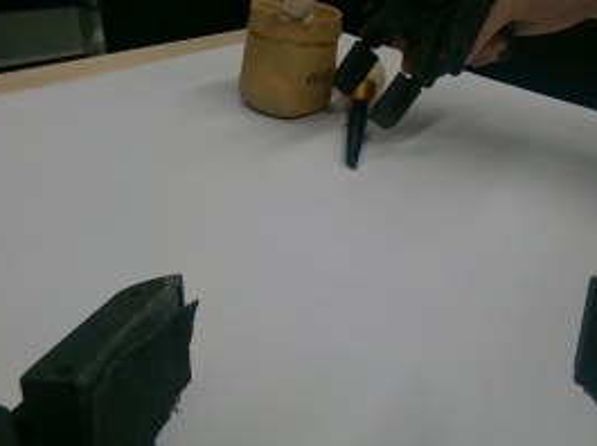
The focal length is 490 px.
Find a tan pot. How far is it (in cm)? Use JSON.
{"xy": [289, 61], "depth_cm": 37.6}
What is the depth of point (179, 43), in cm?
50.7
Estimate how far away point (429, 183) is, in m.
0.356
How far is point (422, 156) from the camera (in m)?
0.388
